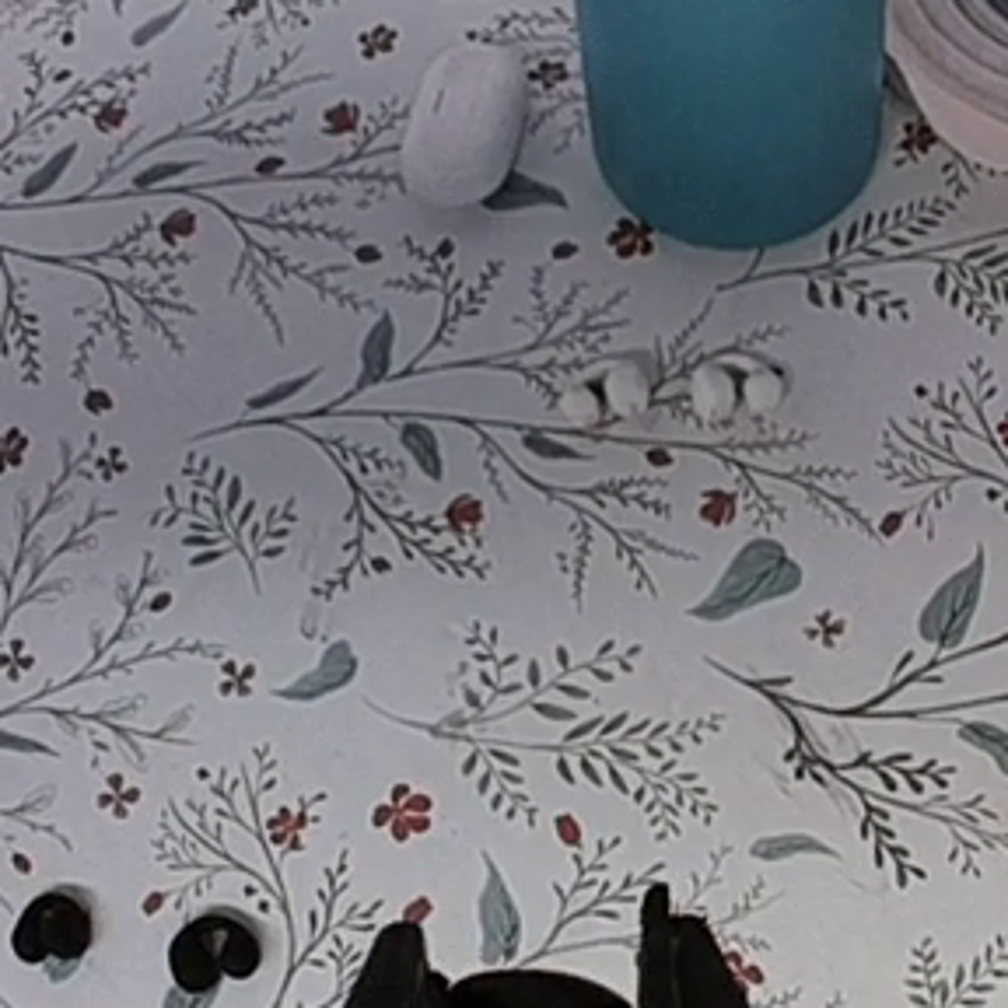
| required jaw opening for the small white pebble-shaped case at 467,120 (cm) | 3.8 |
| the matte floral-printed table cover at 1,187 distance from viewpoint (cm) | 46.6 |
| 3D dist the matte floral-printed table cover at 1,187 to the small white pebble-shaped case at 467,120 (cm) | 20.8 |
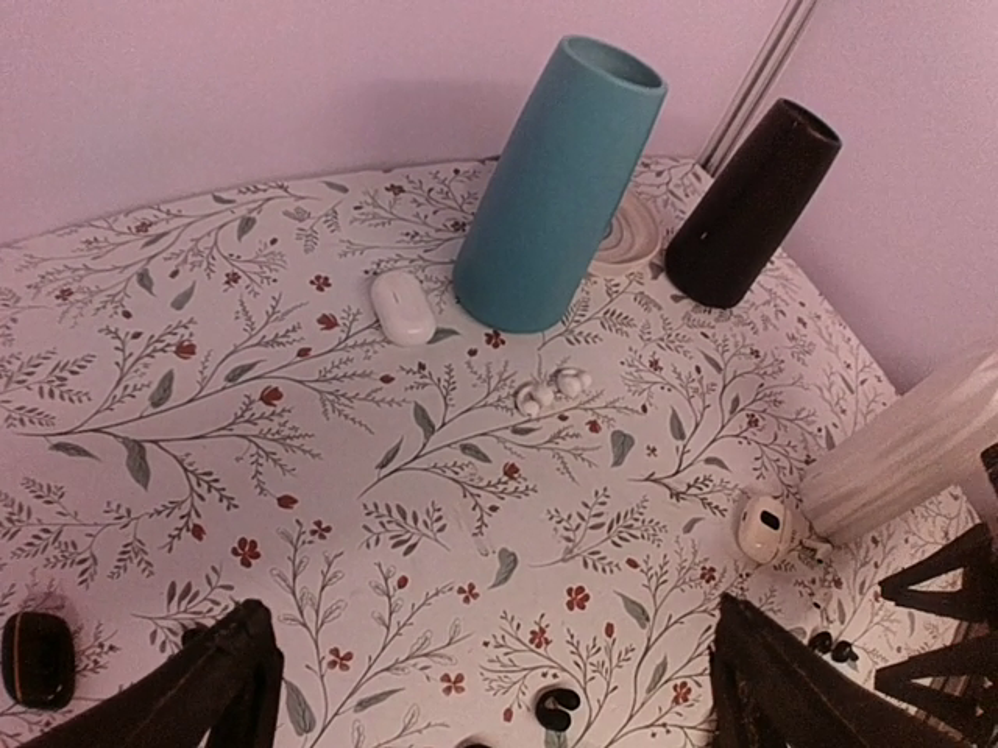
| required jaw opening for the teal cup at 569,156 (cm) | 8.1 |
| the black cylinder at 753,203 distance from viewpoint (cm) | 41.8 |
| 3D dist the teal cup at 569,156 to the black cylinder at 753,203 (cm) | 22.6 |
